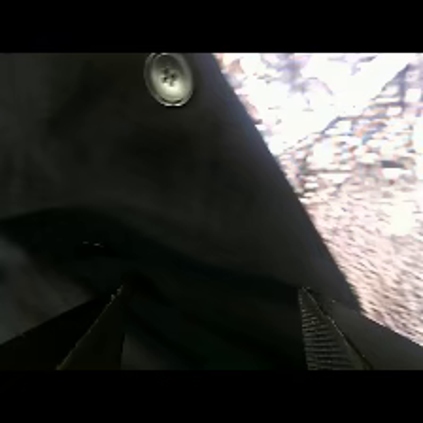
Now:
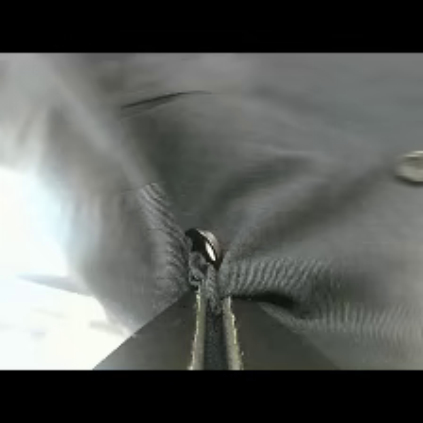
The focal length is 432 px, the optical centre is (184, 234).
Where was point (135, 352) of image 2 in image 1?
on the gripper
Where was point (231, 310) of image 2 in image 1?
on the gripper
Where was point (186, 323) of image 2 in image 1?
on the gripper
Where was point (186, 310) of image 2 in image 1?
on the gripper
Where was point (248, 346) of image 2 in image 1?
on the gripper
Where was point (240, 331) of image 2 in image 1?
on the gripper
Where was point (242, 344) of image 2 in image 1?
on the gripper
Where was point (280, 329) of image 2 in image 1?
on the gripper
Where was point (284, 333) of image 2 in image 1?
on the gripper
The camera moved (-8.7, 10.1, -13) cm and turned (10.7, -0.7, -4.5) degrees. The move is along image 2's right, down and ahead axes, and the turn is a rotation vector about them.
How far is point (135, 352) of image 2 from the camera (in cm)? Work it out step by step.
In image 1: it moves with the camera, so can't triangulate
Depth by eye ≈ 10.6 cm
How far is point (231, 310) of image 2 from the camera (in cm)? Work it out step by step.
In image 1: it moves with the camera, so can't triangulate
Depth by eye ≈ 14.0 cm
